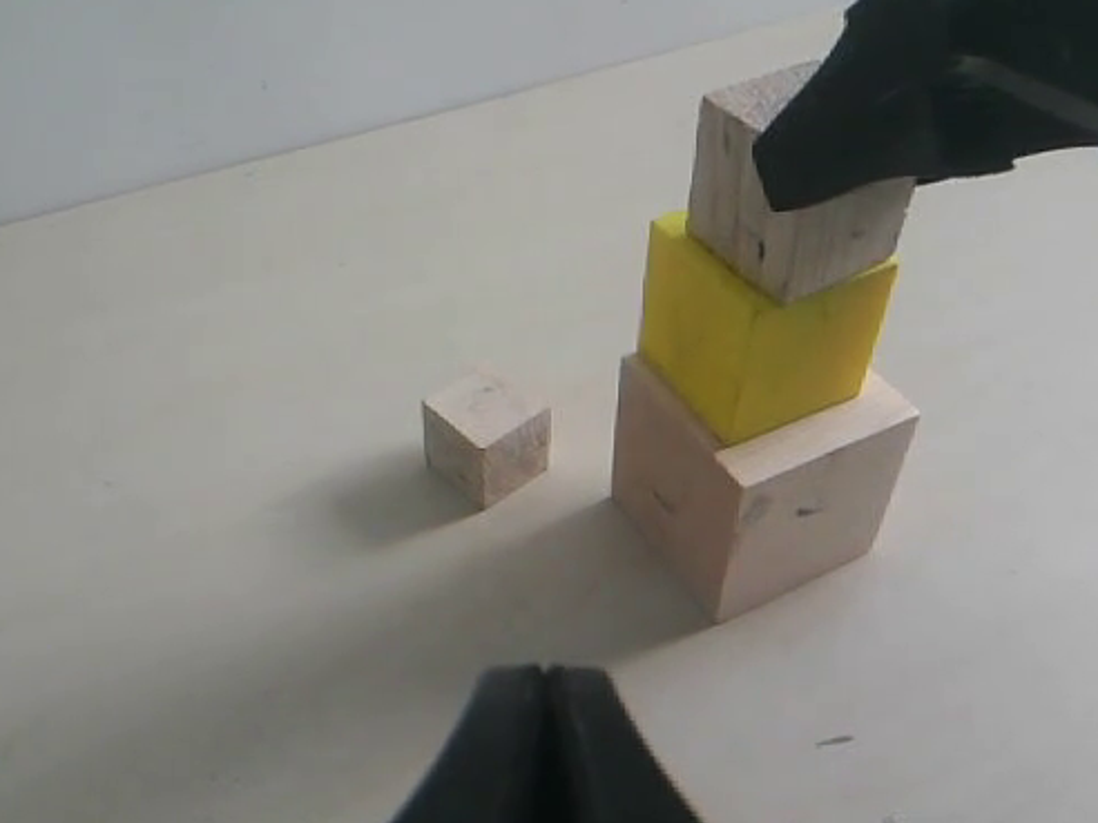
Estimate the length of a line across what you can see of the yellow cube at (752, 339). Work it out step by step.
True size ≈ 8.2 cm
Edge pixels: (643, 315), (870, 365)
Size in the image = sqrt((870 - 643)^2 + (365 - 315)^2) = 232 px
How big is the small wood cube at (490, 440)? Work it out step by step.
True size ≈ 5.4 cm
Edge pixels: (455, 382), (519, 489)
Size in the image = sqrt((519 - 455)^2 + (489 - 382)^2) = 125 px
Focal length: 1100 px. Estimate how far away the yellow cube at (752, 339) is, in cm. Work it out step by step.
Distance from the camera = focal length * true size / size in the image = 1100 * 8.2 / 232 = 38.9 cm
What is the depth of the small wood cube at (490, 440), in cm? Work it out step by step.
Distance from the camera = focal length * true size / size in the image = 1100 * 5.4 / 125 = 47.5 cm
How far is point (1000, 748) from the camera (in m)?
0.395
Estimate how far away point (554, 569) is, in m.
0.450
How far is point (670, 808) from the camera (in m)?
0.087
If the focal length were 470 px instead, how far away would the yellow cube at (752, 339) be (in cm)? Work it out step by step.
Distance from the camera = focal length * true size / size in the image = 470 * 8.2 / 232 = 16.6 cm
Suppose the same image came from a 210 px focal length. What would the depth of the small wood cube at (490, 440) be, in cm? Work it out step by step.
Distance from the camera = focal length * true size / size in the image = 210 * 5.4 / 125 = 9.1 cm
